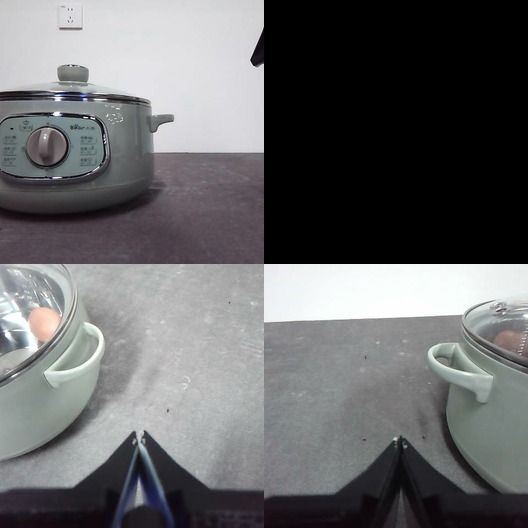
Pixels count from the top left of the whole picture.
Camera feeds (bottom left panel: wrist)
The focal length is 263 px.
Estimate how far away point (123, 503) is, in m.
0.08
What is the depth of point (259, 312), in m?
0.43
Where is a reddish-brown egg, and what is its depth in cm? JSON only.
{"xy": [44, 322], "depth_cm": 34.0}
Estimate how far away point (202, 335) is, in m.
0.41
